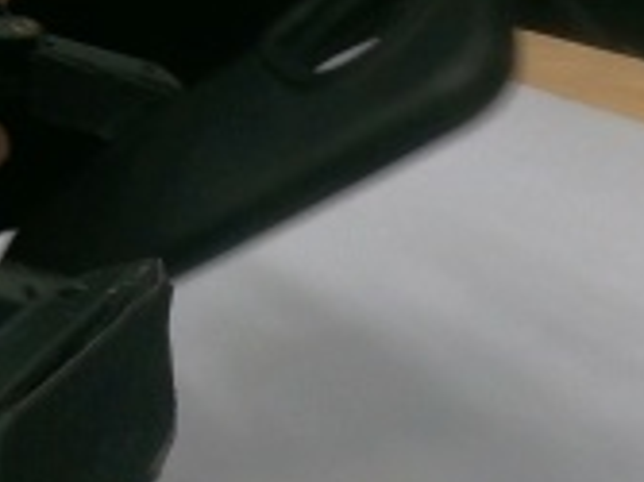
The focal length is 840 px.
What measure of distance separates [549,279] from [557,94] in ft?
0.713

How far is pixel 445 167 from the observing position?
50.1 cm

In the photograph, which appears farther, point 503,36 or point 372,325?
point 372,325

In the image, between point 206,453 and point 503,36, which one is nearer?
point 503,36

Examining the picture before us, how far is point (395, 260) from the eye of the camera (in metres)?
0.440

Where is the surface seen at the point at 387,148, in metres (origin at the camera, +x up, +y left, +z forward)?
(0.017, -0.012, 0.154)

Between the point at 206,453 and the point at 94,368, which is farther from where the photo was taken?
the point at 206,453

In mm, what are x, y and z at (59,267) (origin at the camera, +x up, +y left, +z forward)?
(-7, 66, 227)

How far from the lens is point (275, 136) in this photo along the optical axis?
0.587 feet

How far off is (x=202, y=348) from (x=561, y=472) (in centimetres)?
19.2

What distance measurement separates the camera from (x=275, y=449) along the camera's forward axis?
1.179 feet

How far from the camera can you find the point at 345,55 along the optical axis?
0.197 meters

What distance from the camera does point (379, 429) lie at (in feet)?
1.151

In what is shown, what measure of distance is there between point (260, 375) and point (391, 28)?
0.251 metres

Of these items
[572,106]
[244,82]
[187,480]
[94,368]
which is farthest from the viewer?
[572,106]

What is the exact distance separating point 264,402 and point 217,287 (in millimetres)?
98

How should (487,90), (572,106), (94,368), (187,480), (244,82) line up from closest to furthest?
(94,368) → (487,90) → (244,82) → (187,480) → (572,106)

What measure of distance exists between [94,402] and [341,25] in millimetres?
138

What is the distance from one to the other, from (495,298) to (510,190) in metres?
0.091

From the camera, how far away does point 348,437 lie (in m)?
0.353

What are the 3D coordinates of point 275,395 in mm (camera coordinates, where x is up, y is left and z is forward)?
(-70, 19, 385)

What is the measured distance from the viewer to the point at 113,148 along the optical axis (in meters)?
0.252

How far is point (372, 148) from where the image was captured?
15.4 centimetres
